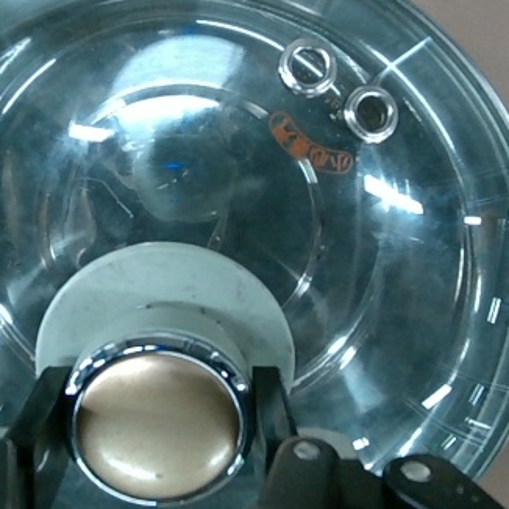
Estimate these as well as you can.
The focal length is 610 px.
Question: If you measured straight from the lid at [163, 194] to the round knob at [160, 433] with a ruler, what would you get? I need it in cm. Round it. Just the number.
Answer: 8

